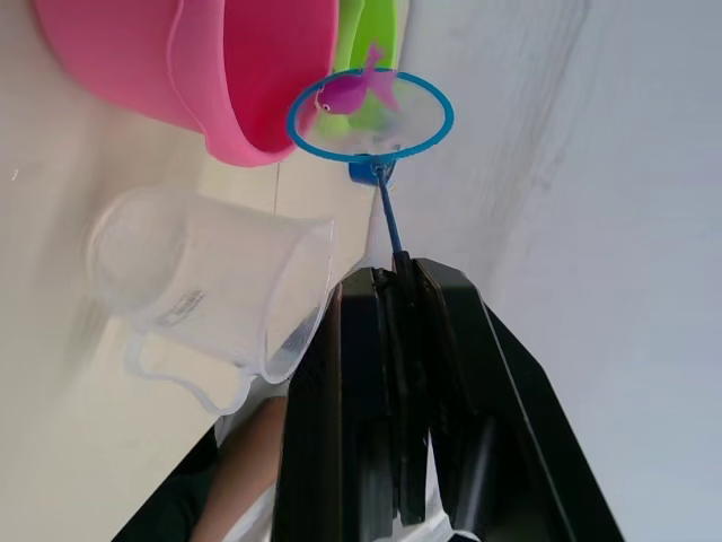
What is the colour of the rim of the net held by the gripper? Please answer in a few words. Blue
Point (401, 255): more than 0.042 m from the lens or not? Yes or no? yes
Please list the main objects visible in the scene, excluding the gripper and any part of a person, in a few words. Toy fish, hand net, clear pitcher, pink container, green object
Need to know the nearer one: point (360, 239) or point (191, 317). point (191, 317)
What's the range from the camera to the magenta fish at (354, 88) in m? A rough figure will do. 0.21 m
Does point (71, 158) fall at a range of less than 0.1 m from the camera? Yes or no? no
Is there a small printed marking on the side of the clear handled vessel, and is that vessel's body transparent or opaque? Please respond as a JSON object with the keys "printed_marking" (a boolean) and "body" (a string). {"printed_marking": true, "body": "transparent"}
